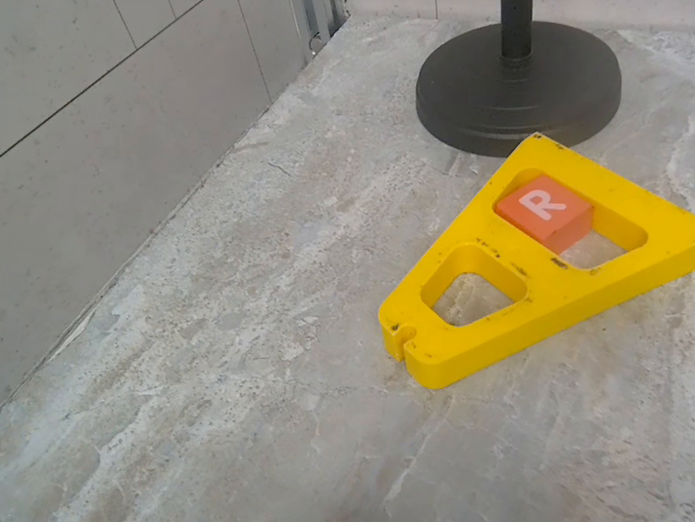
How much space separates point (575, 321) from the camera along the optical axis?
0.21 meters

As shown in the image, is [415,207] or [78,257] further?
[78,257]

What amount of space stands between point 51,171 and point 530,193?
23.7 centimetres

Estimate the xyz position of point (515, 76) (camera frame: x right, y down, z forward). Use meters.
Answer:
(0.095, -0.095, 0.307)

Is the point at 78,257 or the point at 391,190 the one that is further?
the point at 78,257

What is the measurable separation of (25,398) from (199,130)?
18.8 cm

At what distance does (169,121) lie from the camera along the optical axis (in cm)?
36.6

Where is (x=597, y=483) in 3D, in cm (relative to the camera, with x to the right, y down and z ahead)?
(8.0, 6.6, 17.0)

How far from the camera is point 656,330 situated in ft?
0.65

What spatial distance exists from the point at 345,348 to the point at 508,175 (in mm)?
103

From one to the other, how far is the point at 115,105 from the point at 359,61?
157mm

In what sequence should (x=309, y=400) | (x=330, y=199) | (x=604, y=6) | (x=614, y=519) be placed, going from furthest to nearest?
(x=604, y=6)
(x=330, y=199)
(x=309, y=400)
(x=614, y=519)

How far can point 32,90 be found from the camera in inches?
11.73

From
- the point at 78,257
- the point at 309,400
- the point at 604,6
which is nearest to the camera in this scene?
the point at 309,400

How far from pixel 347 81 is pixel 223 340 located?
0.659ft

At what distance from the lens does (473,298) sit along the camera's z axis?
22.8 cm

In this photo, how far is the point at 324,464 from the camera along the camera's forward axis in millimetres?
200

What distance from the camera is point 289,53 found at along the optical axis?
440mm

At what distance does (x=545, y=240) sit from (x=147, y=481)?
172 mm

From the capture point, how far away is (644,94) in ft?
0.97

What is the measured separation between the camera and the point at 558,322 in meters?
0.20

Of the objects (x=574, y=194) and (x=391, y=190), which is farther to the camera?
(x=391, y=190)

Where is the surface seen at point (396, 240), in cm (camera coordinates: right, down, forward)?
(2.4, -0.9, 26.5)
